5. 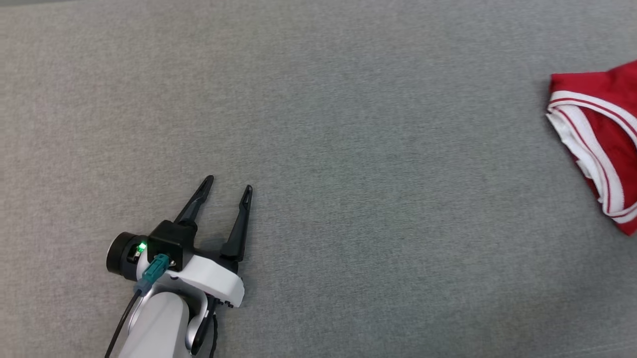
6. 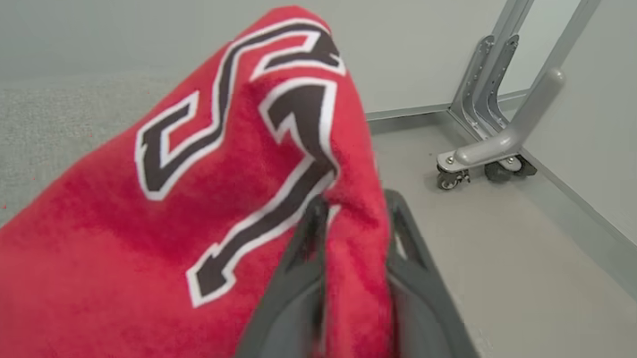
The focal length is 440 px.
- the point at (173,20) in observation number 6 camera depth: 0.563 meters
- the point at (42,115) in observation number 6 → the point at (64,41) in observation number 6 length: 0.345 meters
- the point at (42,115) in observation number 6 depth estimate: 0.253 meters
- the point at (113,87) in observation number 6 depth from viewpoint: 0.286 meters
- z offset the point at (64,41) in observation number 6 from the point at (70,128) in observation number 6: 0.287 meters
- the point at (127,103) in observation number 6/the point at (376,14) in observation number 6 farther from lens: the point at (376,14) in observation number 6
